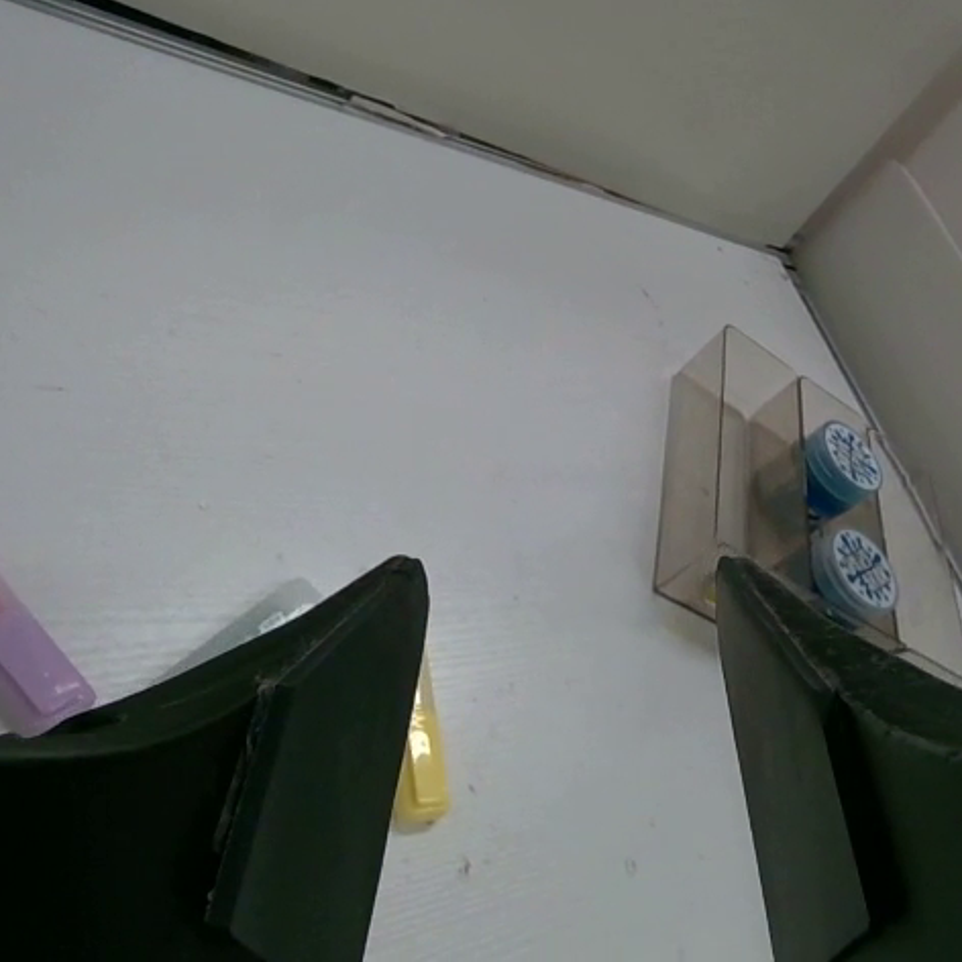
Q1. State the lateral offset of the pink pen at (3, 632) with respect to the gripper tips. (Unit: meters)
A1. Left: 0.205 m

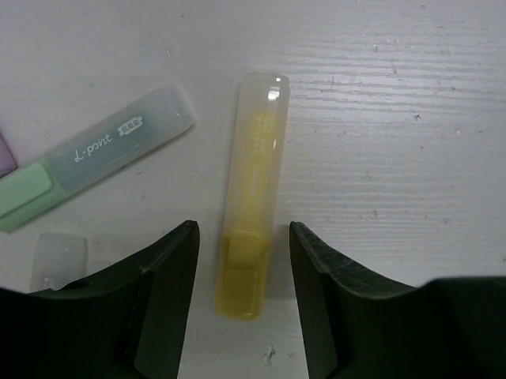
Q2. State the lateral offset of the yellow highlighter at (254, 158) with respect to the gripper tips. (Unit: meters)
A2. Right: 0.006 m

